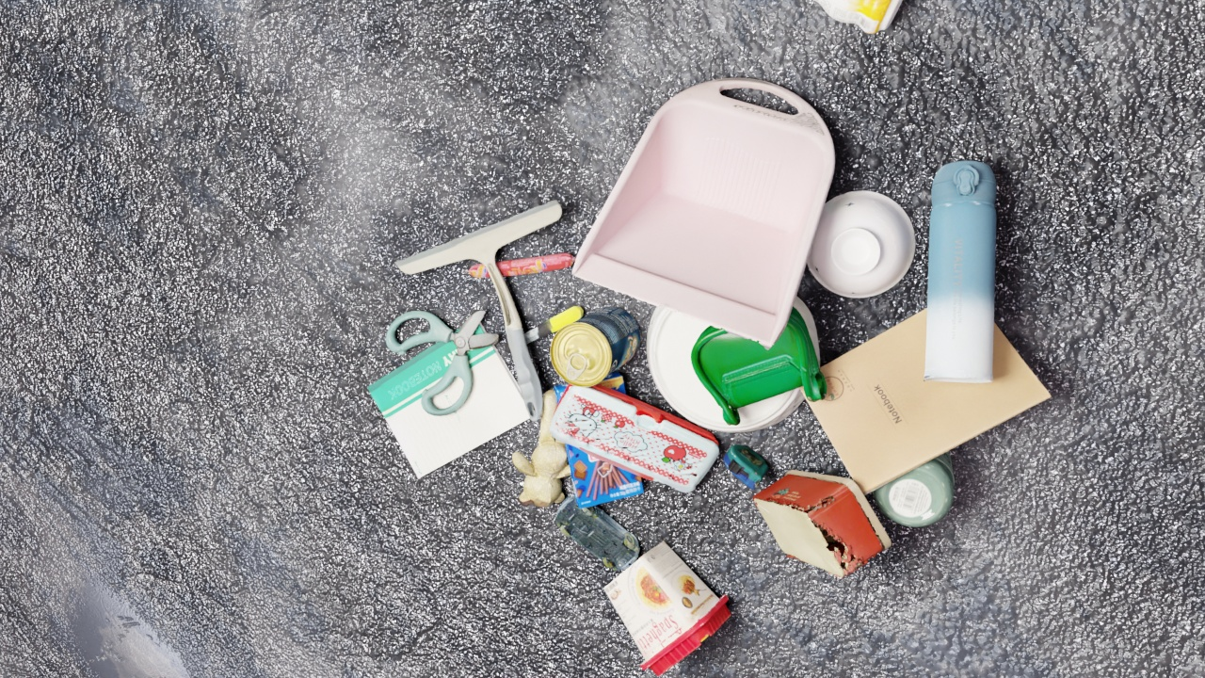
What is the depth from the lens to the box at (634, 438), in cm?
103.6
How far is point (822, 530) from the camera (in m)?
0.911
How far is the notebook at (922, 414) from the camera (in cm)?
90.8
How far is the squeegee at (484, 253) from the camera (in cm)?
107.6
